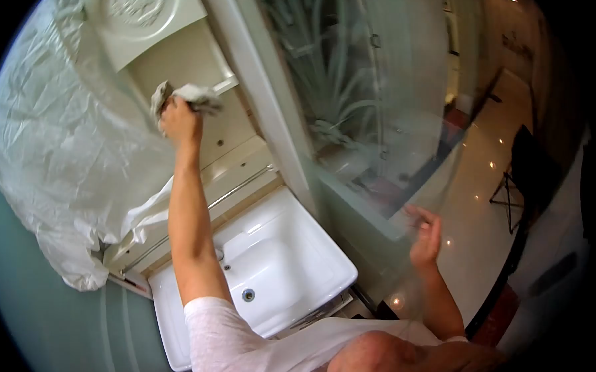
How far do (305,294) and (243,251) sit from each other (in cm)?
34.9

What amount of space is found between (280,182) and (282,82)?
1.409 ft

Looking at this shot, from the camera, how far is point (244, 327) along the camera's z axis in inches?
8.74

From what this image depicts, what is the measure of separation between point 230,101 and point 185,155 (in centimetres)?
32.1

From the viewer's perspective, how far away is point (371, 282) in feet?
3.536

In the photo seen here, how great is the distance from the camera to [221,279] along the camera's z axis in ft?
0.937

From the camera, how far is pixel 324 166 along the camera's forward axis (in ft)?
2.848

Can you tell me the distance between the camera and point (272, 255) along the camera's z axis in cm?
81.2

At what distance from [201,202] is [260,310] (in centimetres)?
63.1

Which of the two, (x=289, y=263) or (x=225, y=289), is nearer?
(x=225, y=289)

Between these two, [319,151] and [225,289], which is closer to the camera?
[225,289]

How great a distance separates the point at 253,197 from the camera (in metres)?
0.829

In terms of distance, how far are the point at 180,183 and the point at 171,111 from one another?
0.500ft

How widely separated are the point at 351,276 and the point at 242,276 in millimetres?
490

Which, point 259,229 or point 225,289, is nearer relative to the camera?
point 225,289

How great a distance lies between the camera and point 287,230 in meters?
0.798

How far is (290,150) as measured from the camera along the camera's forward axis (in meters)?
0.701

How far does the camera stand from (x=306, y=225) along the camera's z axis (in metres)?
0.758

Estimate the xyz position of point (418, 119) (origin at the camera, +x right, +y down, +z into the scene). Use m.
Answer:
(0.946, -0.524, 1.328)

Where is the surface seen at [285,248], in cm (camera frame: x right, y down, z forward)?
(-4.9, 24.9, 78.7)

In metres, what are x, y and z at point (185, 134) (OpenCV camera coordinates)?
(-0.212, -0.100, 0.336)
